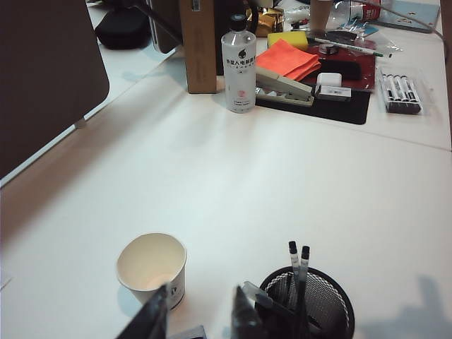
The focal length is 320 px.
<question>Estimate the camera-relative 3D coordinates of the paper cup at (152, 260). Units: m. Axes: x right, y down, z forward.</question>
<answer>(-0.091, 0.104, 0.368)</answer>
